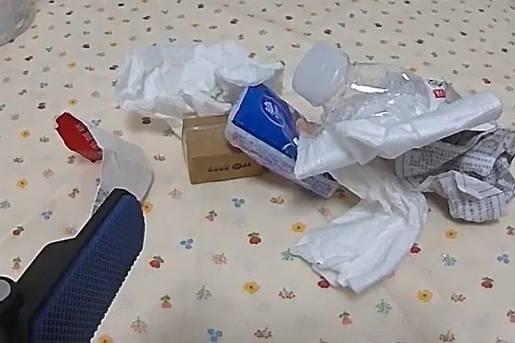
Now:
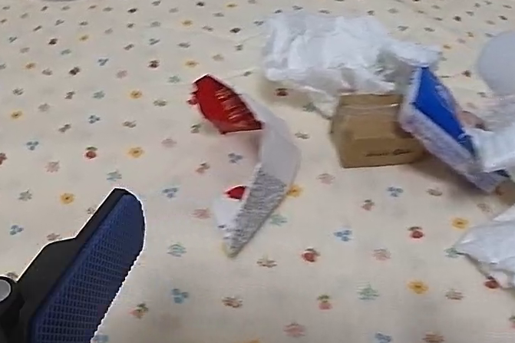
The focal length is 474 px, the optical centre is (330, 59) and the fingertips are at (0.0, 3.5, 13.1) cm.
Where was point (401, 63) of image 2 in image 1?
[230, 84]
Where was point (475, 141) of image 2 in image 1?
[298, 150]
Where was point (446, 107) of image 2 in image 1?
[274, 121]
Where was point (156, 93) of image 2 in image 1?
[41, 131]
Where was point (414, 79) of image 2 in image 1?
[239, 98]
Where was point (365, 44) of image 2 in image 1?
[221, 68]
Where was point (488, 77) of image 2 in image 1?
[299, 89]
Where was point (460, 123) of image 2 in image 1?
[293, 134]
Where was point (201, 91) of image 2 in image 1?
[62, 127]
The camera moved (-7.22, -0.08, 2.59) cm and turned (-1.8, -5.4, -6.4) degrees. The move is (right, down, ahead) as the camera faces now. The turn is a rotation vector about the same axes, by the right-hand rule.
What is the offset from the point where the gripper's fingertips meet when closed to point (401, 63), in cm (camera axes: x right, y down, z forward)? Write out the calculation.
Match in image 1: (230, 84)
Lens distortion: small
Corrected for the turn = (230, 84) rotated by (1.8, 5.4, 6.4) degrees = (275, 60)
Parallax in x = 275 − 401 = -126 px
Pixels from centre = 275 − 330 = -55 px
Depth = (focal length × move right − pixels from centre × move ahead) ÷ parallax = (474 × (-7.22) − (-55) × 2.59) ÷ (-126) = (-3422.28 − (-142.45)) ÷ (-126) = -3279.83 ÷ (-126) = 26.0 cm
Right of the camera = (x − centre x) × depth ÷ focal length = (401 − 330) × 26.0 ÷ 474 = 3.9 cm
Down from the camera = (y − centre y) × depth ÷ focal length = (63 − 59) × 26.0 ÷ 474 = 0.2 cm
From the fingertips = (right, down, depth) − fingertips = (3.9, 0.2, 26.0) − (0.0, 3.5, 13.1) = (3.9, -3.3, 12.9) cm
Between the fingers? no
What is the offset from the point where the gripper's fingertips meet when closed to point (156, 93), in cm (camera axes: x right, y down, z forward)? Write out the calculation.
Match in image 1: (41, 131)
Lens distortion: too large to triangulate
Depth by eye ≈ 28.4 cm
Right of the camera ≈ -10.9 cm
Down from the camera ≈ 2.1 cm
From the fingertips = (right, down, depth) − fingertips = (-10.9, 2.1, 28.4) − (0.0, 3.5, 13.1) = (-10.9, -1.4, 15.3) cm
Between the fingers? no
